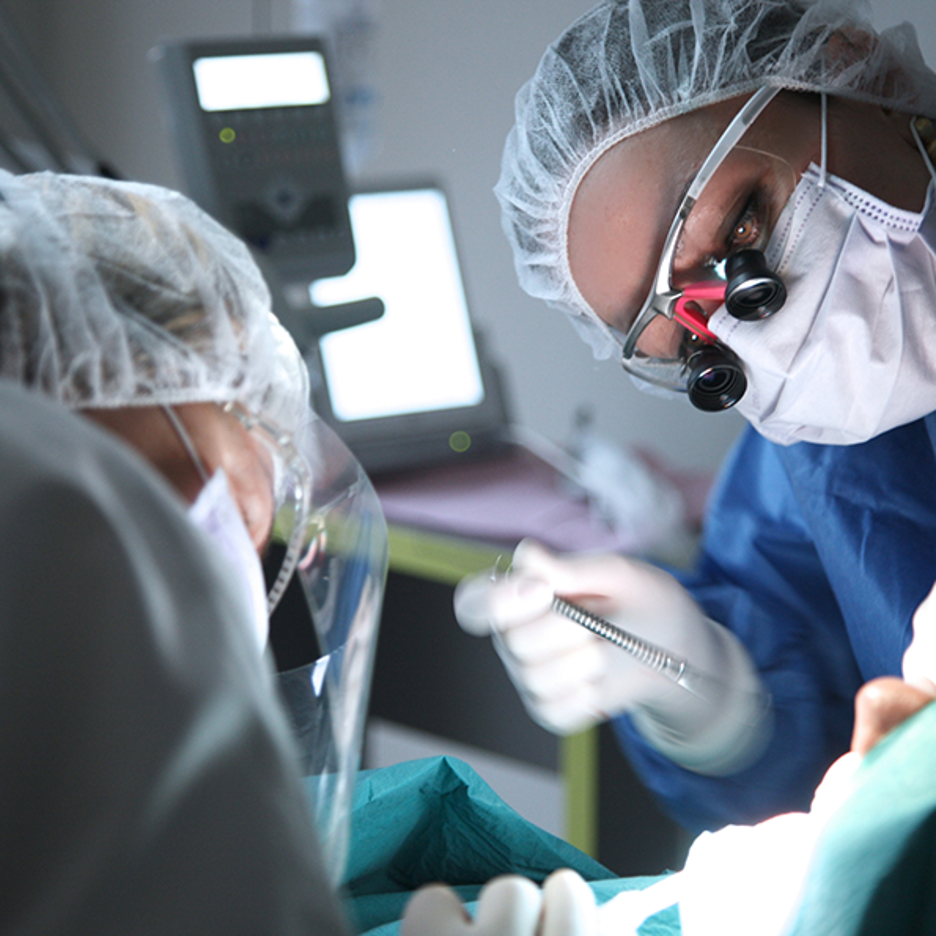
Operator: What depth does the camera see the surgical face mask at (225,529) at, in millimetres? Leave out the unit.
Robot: 589
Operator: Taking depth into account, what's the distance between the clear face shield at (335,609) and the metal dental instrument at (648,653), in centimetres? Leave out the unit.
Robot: 20.0
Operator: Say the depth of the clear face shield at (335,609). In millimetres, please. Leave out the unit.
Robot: 684
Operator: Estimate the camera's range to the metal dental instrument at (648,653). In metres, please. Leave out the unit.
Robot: 0.800
